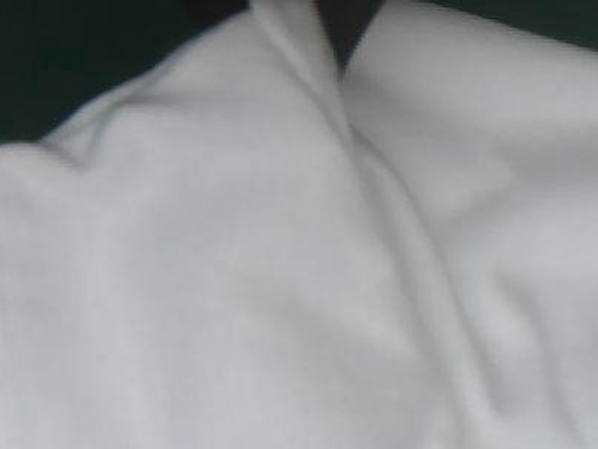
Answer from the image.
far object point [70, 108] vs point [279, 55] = point [70, 108]
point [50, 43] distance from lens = 5.5 inches
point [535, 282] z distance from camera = 5.7 inches
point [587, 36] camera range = 7.0 inches
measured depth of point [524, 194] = 5.7 inches
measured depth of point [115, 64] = 5.6 inches
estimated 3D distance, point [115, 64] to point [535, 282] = 3.7 inches
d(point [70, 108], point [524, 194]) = 3.5 inches
